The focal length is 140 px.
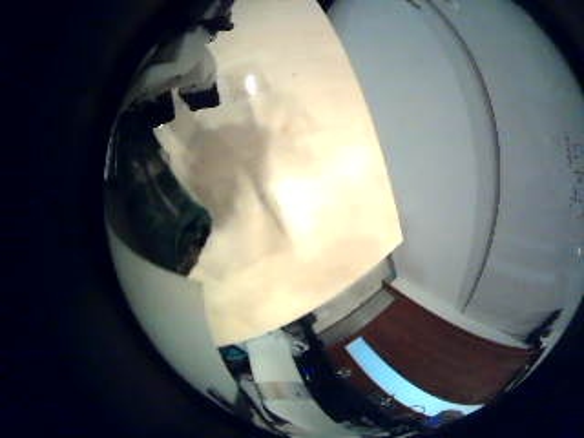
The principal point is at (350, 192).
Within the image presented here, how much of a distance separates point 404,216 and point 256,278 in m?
0.923

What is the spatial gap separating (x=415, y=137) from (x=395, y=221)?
0.526 meters

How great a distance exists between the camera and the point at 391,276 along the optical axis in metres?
1.449

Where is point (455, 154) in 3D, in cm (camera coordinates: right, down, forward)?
(44.5, -16.6, 48.1)

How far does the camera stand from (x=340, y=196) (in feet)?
0.630

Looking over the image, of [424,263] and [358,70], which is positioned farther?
[424,263]

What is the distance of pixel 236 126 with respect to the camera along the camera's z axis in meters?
0.114

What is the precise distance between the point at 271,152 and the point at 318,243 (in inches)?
5.20

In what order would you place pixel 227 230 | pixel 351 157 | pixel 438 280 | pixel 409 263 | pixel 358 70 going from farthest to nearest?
pixel 409 263 > pixel 438 280 > pixel 358 70 > pixel 351 157 > pixel 227 230

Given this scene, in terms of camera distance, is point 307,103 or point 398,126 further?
point 398,126

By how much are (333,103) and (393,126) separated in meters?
0.604

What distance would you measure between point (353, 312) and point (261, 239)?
5.511 feet

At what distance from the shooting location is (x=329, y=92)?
0.167m

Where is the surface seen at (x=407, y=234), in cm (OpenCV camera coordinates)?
(43.2, 31.4, 96.8)

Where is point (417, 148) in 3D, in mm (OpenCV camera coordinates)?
(330, -221, 624)

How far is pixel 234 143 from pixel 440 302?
5.392 feet

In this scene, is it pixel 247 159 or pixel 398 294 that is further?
pixel 398 294

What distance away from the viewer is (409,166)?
70.9 cm

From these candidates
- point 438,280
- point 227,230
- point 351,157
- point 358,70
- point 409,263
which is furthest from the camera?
point 409,263

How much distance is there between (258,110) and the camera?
12.5cm

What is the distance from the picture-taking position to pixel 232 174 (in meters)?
0.119

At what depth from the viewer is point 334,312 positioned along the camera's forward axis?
3.628ft

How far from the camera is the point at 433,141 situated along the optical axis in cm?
54.0
